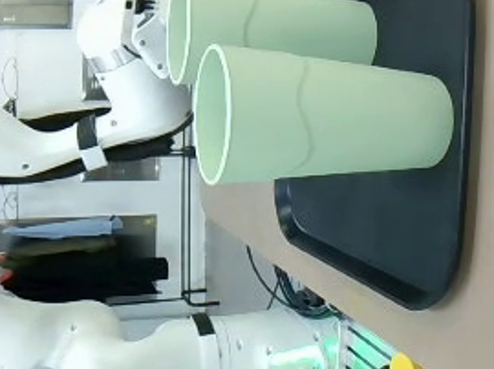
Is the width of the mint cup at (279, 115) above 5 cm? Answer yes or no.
Yes.

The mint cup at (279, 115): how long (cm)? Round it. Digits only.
17

